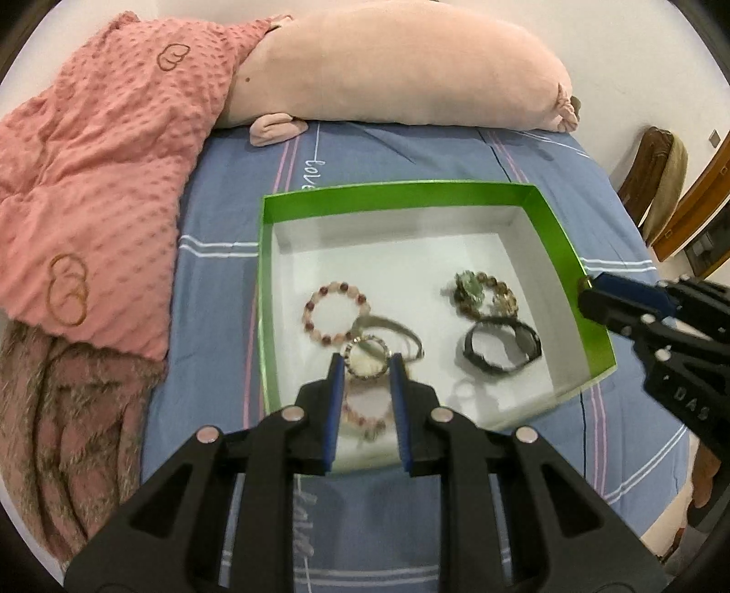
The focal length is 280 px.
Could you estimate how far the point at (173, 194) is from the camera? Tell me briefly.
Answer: 24.8 centimeters, roughly.
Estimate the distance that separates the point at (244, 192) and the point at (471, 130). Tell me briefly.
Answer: Looks like 36.9 centimeters.
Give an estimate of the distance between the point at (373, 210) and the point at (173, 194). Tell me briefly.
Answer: That's roughly 22.7 centimeters.
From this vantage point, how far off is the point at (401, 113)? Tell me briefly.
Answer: It's 33.9 centimeters away.
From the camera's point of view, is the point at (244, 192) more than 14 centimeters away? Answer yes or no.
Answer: yes
